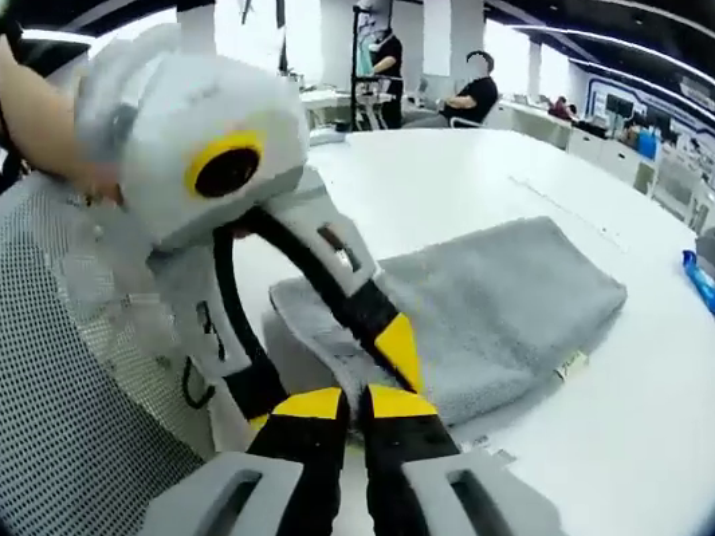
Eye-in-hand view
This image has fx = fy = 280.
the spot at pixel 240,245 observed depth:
326 mm
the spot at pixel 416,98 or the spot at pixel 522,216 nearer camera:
the spot at pixel 522,216
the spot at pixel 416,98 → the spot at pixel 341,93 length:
1629 mm
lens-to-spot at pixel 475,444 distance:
144 mm
